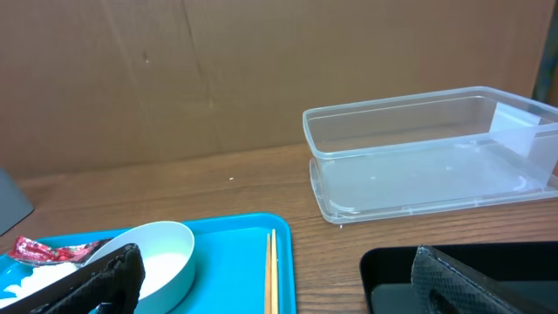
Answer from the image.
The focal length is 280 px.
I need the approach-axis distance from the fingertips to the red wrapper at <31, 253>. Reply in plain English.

The red wrapper at <31, 253>: 20.7 centimetres.

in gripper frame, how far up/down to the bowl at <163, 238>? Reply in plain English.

The up/down offset of the bowl at <163, 238> from the tool axis, in the gripper's own frame, is 17.2 centimetres down.

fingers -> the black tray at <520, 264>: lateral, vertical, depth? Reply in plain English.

I'd say 22.1 centimetres to the right, 12.5 centimetres down and 12.1 centimetres forward.

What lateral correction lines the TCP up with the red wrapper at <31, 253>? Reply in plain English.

My estimate is 32.3 centimetres to the left.

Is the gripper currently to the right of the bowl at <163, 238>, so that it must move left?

yes

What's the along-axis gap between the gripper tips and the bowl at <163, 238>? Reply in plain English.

20.8 centimetres forward.

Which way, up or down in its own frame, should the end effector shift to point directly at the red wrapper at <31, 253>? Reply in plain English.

In the gripper's own frame, pointing straight at the red wrapper at <31, 253> requires the gripper to move down.

